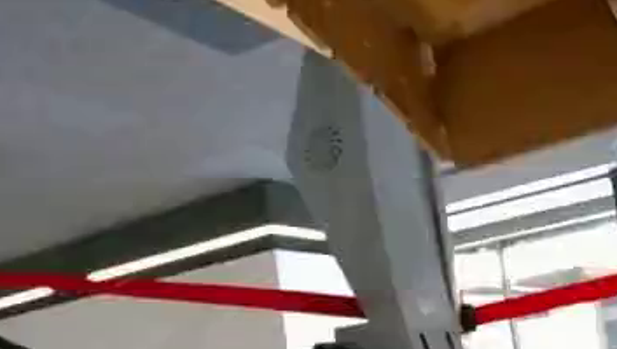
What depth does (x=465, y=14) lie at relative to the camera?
32.3 cm

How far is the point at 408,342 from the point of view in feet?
4.220

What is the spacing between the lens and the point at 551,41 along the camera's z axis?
0.315 m

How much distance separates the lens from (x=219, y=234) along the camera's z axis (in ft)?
10.445

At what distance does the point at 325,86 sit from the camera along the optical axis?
58.19 inches

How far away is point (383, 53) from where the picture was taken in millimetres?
322

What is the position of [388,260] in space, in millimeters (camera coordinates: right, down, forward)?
(145, 155, 1332)

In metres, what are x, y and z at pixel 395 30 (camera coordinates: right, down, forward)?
(0.039, -0.062, 0.334)

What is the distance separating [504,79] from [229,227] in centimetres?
287.9

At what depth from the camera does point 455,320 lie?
1.496 m

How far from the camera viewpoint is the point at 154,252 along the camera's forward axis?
3.340 m

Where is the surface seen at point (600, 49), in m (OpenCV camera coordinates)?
(0.118, -0.051, 0.299)

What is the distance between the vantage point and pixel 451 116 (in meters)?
0.341
